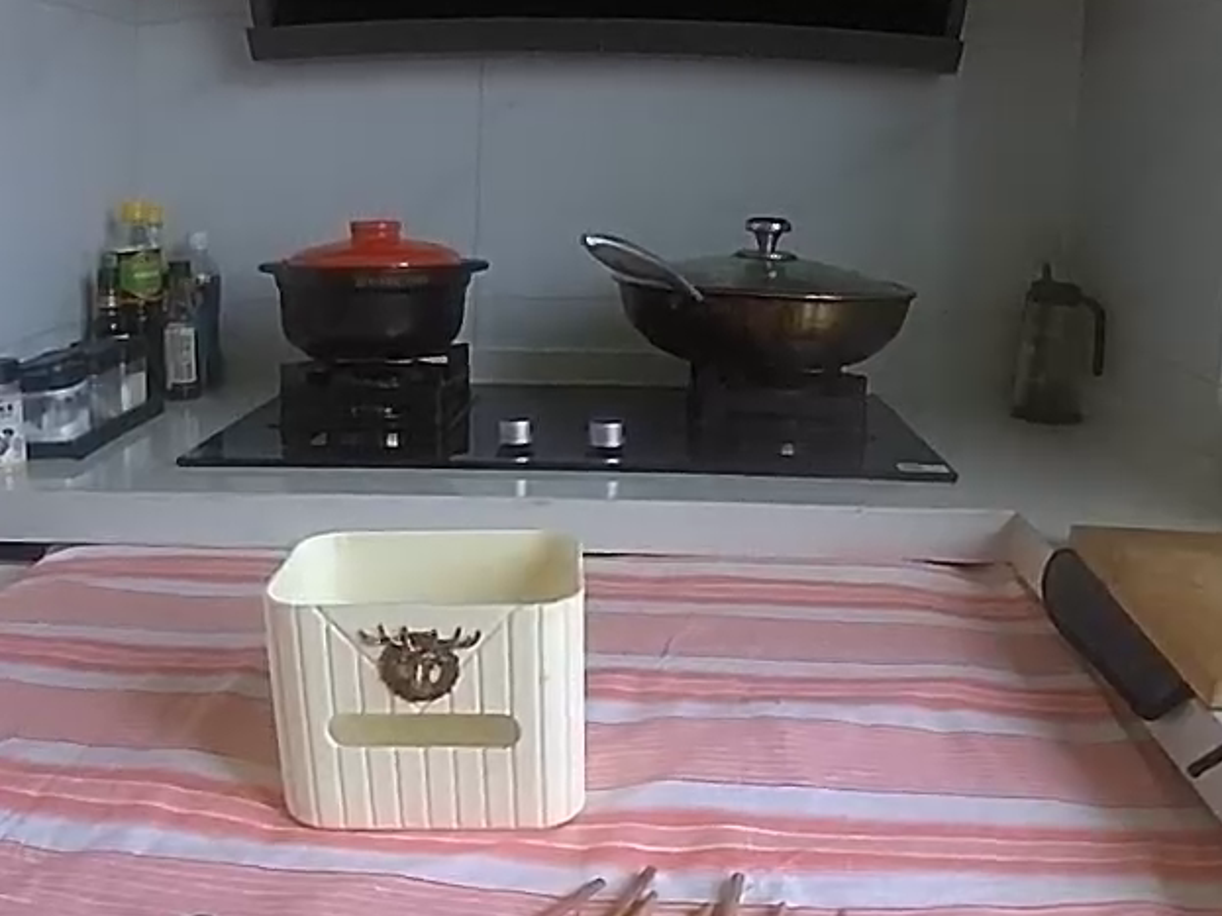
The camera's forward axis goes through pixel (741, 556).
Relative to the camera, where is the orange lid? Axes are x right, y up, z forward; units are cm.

[-37.7, 37.3, 120.5]

